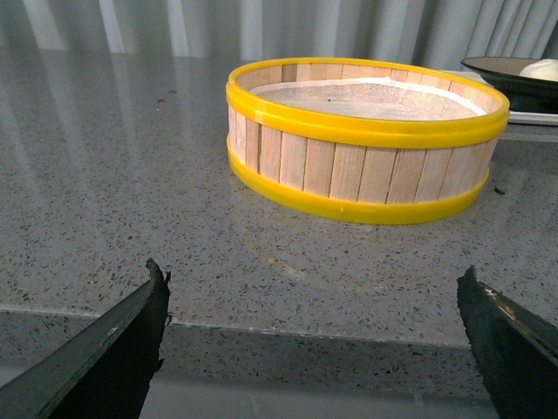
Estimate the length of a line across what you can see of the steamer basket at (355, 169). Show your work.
Physical span ≈ 18.4 cm
Edges: (229, 126), (490, 156)
Apparent span = √((490 − 229)² + (156 − 126)²) = 263 px
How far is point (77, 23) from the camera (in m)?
0.742
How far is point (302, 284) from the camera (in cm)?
17.9
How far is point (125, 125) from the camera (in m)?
0.371
